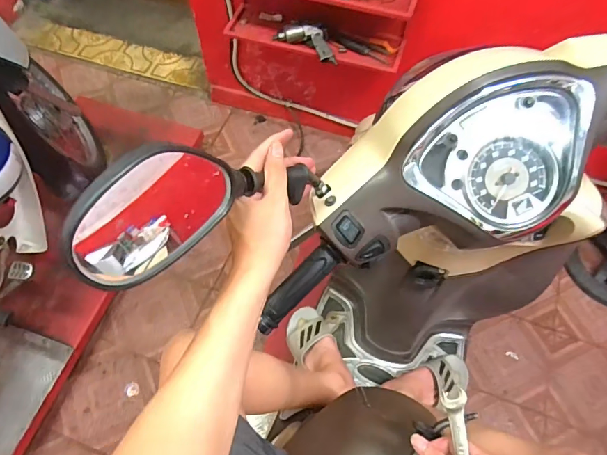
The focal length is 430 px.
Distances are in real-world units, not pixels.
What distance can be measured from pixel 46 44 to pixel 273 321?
7.702 ft

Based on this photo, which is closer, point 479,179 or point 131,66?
point 479,179

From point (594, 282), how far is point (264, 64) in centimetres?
155.6

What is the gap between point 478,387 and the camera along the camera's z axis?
4.538ft

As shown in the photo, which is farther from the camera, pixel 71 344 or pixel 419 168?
pixel 71 344

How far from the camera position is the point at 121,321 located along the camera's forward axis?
1523 millimetres

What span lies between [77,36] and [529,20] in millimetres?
2126

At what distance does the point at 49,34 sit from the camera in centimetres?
223.3

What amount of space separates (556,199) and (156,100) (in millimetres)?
1966

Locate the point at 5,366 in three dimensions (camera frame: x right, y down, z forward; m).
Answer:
(-0.917, 0.430, 1.331)

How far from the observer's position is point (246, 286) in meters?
0.385

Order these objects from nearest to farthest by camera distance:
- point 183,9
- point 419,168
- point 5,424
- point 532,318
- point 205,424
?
point 205,424 → point 419,168 → point 5,424 → point 532,318 → point 183,9

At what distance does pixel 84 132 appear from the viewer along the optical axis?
67.09 inches

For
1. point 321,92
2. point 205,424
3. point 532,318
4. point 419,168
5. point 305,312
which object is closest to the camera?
point 205,424

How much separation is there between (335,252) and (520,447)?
1.369 ft

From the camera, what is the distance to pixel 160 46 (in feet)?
7.368

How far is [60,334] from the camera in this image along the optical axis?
4.526 ft

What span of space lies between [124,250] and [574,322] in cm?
155.4

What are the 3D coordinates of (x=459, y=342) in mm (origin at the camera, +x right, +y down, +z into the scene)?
(403, 297, 1112)

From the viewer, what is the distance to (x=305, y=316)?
3.650ft

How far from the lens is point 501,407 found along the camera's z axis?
1414mm

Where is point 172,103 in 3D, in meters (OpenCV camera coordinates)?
(-0.625, -0.595, 2.066)

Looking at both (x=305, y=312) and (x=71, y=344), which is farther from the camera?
(x=71, y=344)
